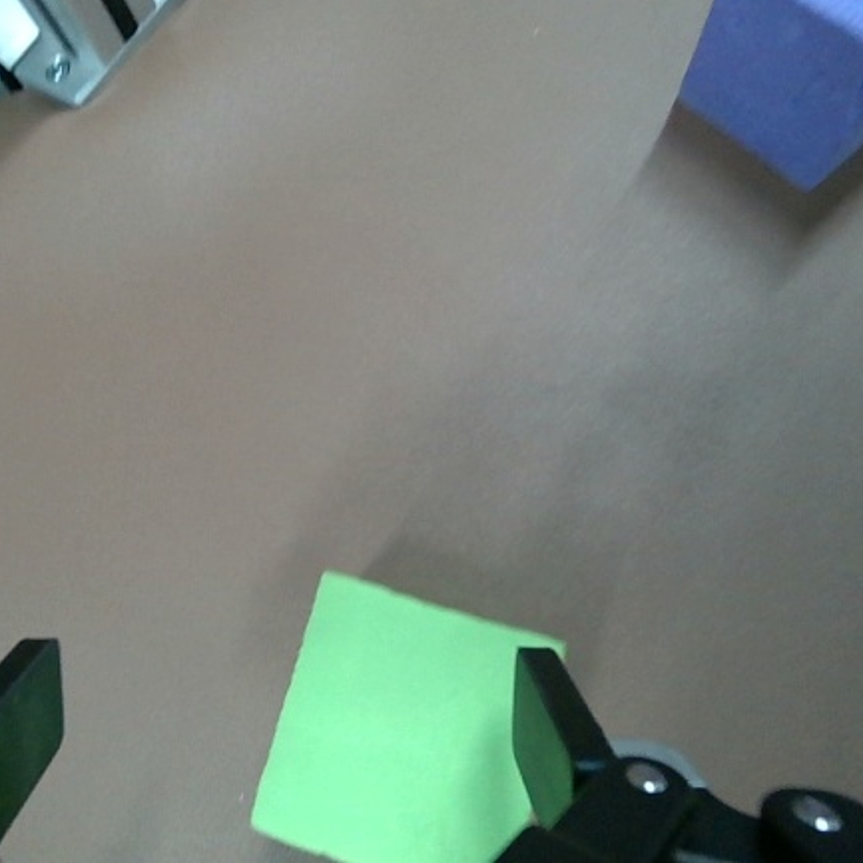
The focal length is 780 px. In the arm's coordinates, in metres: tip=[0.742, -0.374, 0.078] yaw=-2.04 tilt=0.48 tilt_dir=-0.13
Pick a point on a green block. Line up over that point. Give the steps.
Green block: at (391, 768)
Spot straight below the gripper: (309, 685)
Error right in the image ≈ 0.019 m
Error up in the image ≈ -0.017 m
Image right, in the arm's axes = (cos(yaw), sin(yaw)) = (cos(-2.04), sin(-2.04)) = (-0.452, -0.892)
Image up, in the arm's axes = (-sin(yaw), cos(yaw)) = (0.892, -0.452)
Move = error right × image right + error up × image up = 0.019 × (-0.452, -0.892) + (-0.017) × (0.892, -0.452) = (-0.024, -0.009) m
Target = tip + move = (0.742, -0.374) + (-0.024, -0.009) = (0.718, -0.383) m
Length of the move = √((-0.024)² + (-0.009)²) = 0.026 m
Already lined up (within 0.02 m)? 0.026 ≥ 0.02, so no
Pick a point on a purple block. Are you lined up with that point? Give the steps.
Purple block: at (838, 16)
Spot straight below the gripper: (309, 685)
Error right in the image ≈ 0.153 m
Error up in the image ≈ 0.174 m
Image right, in the arm's axes = (cos(yaw), sin(yaw)) = (cos(-2.04), sin(-2.04)) = (-0.452, -0.892)
Image up, in the arm's axes = (-sin(yaw), cos(yaw)) = (0.892, -0.452)
Move = error right × image right + error up × image up = 0.153 × (-0.452, -0.892) + 0.174 × (0.892, -0.452) = (0.086, -0.215) m
Target = tip + move = (0.742, -0.374) + (0.086, -0.215) = (0.828, -0.589) m
Length of the move = √(0.086² + (-0.215)²) = 0.232 m
Lined up (within 0.02 m)? 0.232 ≥ 0.02, so no
